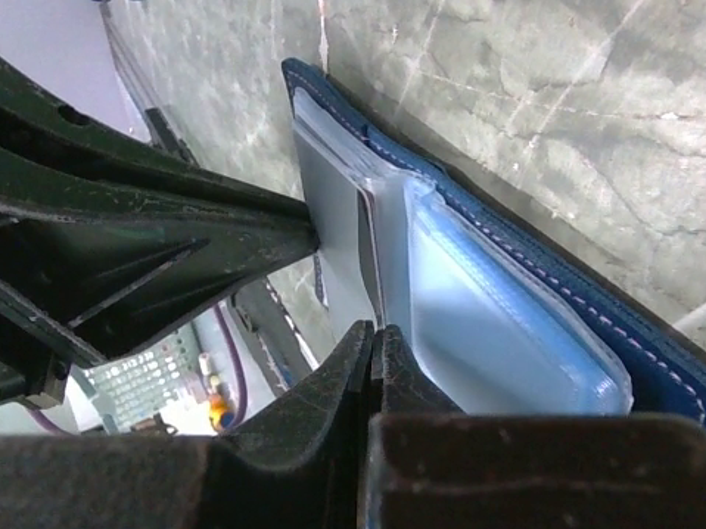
the spot at pixel <330, 100> camera distance (m): 0.162
range to the spot at pixel <72, 176> (m): 0.179
proximity winner the spot at pixel <470, 67> vs the spot at pixel <675, 217>: spot at pixel <675, 217>
depth reading for the spot at pixel <193, 367> (m): 0.922
the spot at pixel <674, 385> camera range (m): 0.084
distance between the spot at pixel <675, 217> and the spot at pixel <193, 367> (m): 0.905
the spot at pixel <326, 401> camera depth (m): 0.093
